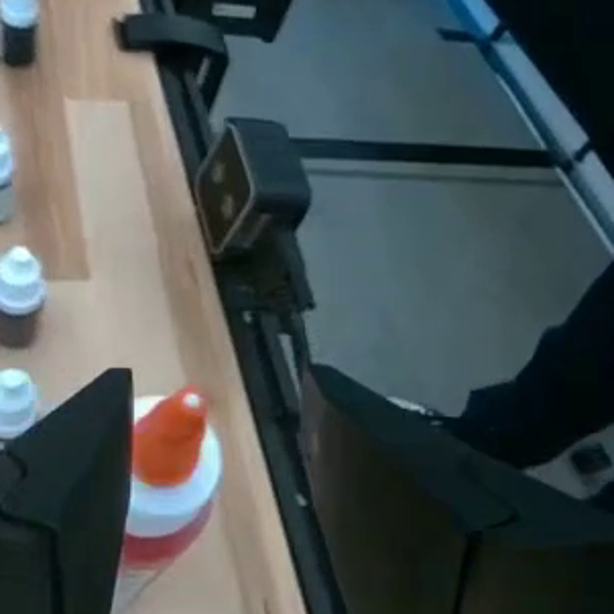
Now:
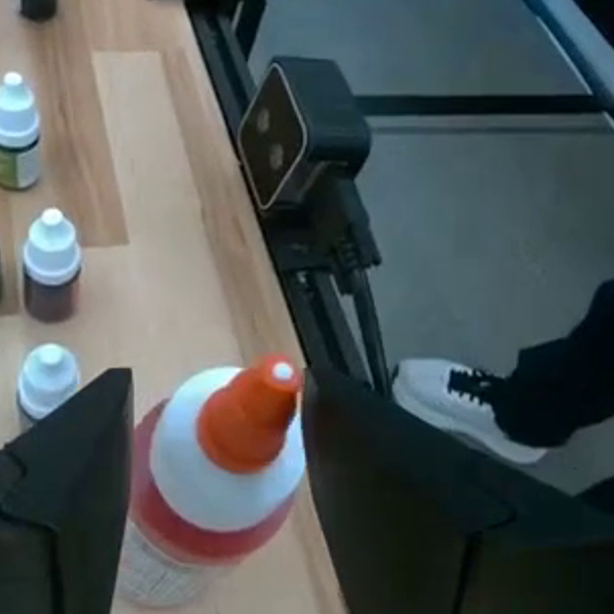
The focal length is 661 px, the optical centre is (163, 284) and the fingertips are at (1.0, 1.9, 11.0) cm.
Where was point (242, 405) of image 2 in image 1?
[160, 427]
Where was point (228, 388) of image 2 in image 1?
[151, 413]
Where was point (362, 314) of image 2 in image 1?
[298, 353]
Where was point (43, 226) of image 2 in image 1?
[12, 262]
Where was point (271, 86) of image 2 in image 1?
[225, 143]
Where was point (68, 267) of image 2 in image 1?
[32, 299]
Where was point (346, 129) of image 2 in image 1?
[289, 185]
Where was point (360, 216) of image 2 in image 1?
[298, 265]
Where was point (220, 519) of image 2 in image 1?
[144, 527]
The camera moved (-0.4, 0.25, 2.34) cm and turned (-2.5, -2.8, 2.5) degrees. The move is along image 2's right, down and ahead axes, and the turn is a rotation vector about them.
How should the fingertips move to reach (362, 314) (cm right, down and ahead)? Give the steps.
Match in image 1: (298, 353)
Lens distortion: small
Without the rotation = (298, 353) rotated by (2.5, 2.8, -2.5) degrees = (334, 318)
Parallax in x = 334 − 362 = -28 px
Pixels from centre = 334 − 163 = 171 px
Depth = (focal length × move right − pixels from centre × move ahead) / parallax = (661 × (-0.4) − 171 × 2.34) / (-28) = (-264.4 − 400.14) / (-28) = -664.54 / (-28) = 23.7 cm
Right of the camera = (x − centre x) × depth / focal length = (362 − 163) × 23.7 / 661 = 7.1 cm
Down from the camera = (y − centre y) × depth / focal length = (314 − 284) × 23.7 / 661 = 1.1 cm
Offset = (right, down, depth) − fingertips = (7.1, 1.1, 23.7) − (1.0, 1.9, 11.0) = (6.1, -0.8, 12.7) cm
Between the fingers? no
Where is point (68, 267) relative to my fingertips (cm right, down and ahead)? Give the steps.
Match in image 1: (32, 299)
Lens distortion: small
Without the rotation = (32, 299) rotated by (2.5, 2.8, -2.5) degrees = (65, 275)
Parallax in y = 275 − 267 = 8 px, too small to triangulate
Estimated depth ≈ 20.5 cm
Right of the camera = (x − centre x) × depth / focal length = (68 − 163) × 20.5 / 661 = -2.9 cm
Down from the camera = (y − centre y) × depth / focal length = (267 − 284) × 20.5 / 661 = -0.5 cm
Offset = (right, down, depth) − fingertips = (-2.9, -0.5, 20.5) − (1.0, 1.9, 11.0) = (-3.9, -2.4, 9.5) cm
Between the fingers? no
